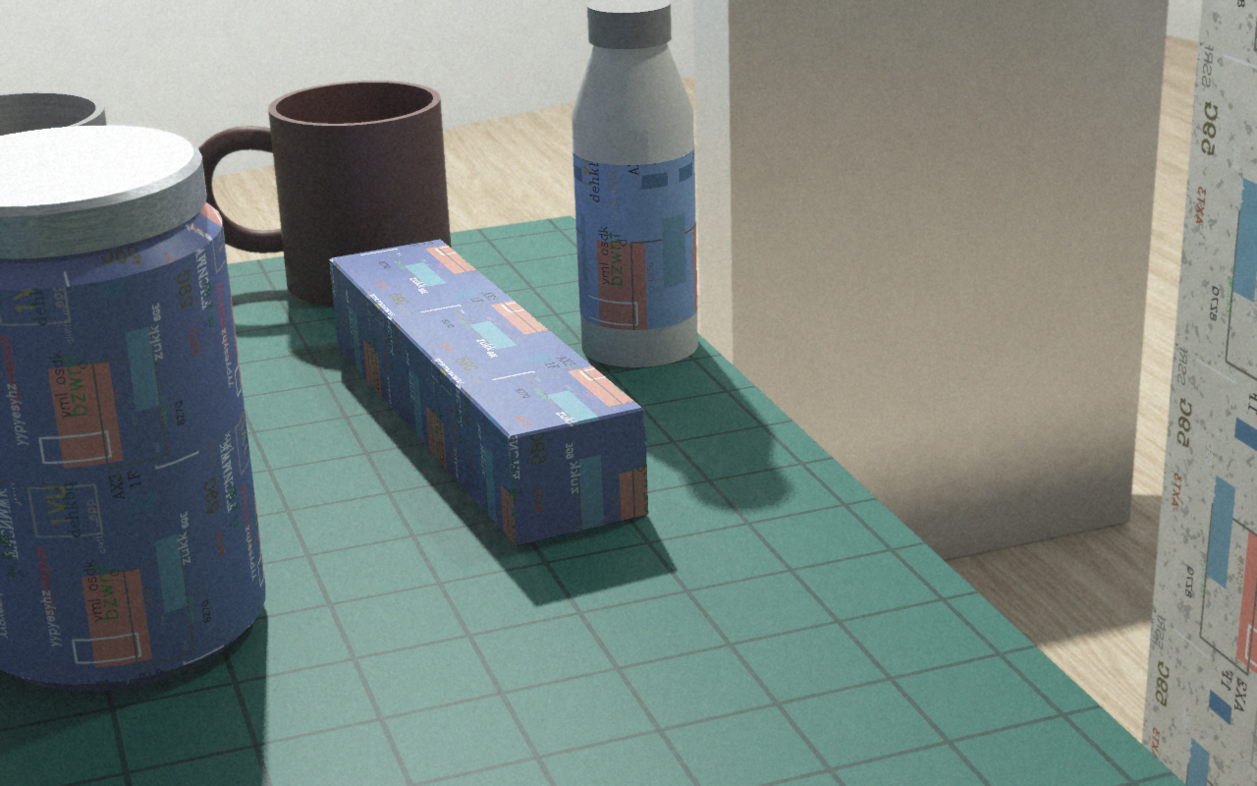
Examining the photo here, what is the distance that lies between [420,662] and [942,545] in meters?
1.66

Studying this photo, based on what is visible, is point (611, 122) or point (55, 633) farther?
point (611, 122)

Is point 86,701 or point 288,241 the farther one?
point 288,241

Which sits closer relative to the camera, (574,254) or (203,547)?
(203,547)

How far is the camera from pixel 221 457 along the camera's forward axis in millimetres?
540

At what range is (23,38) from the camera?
3.32m

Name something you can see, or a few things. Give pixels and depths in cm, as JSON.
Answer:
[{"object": "box", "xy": [492, 392], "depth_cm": 63.3}]

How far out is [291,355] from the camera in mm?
768

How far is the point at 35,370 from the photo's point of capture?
502 millimetres

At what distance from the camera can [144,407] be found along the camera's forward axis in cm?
51.5

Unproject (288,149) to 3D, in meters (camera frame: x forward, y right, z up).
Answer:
(0.797, -0.136, 0.097)

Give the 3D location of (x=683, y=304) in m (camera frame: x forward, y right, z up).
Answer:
(0.743, 0.020, 0.033)

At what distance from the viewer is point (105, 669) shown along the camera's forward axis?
21.15 inches

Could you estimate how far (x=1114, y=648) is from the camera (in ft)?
6.56

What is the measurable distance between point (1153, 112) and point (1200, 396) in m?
1.06

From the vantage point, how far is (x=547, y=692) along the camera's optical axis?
1.766 ft

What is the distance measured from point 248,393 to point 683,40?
345.2 cm

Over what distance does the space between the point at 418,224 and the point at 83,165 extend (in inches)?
11.62
